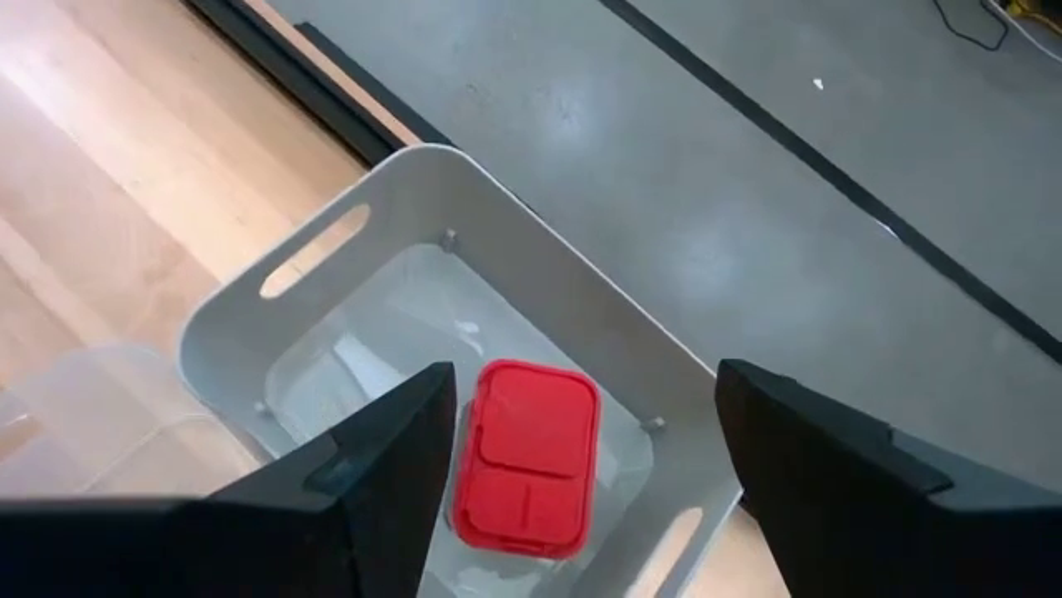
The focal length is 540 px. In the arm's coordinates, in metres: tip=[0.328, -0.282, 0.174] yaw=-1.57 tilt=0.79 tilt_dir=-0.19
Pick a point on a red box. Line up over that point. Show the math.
Red box: at (530, 455)
Spot straight below the gripper: (511, 453)
Offset right in the picture ≈ 0.007 m
Offset up in the picture ≈ -0.001 m
Picture right, in the arm's axes = (cos(yaw), sin(yaw)) = (cos(-1.57), sin(-1.57)) = (0.001, -1.000)
Picture up, in the arm's axes = (-sin(yaw), cos(yaw)) = (1.000, 0.001)
Move = offset right × picture right + offset up × picture up = 0.007 × (0.001, -1.000) + (-0.001) × (1.000, 0.001) = (-0.001, -0.007) m
New position = tip + move = (0.328, -0.282) + (-0.001, -0.007) = (0.327, -0.289) m
Distance to move = √((-0.001)² + (-0.007)²) = 0.007 m
Lined up before the move (within 0.02 m)? 0.007 < 0.02, so yes
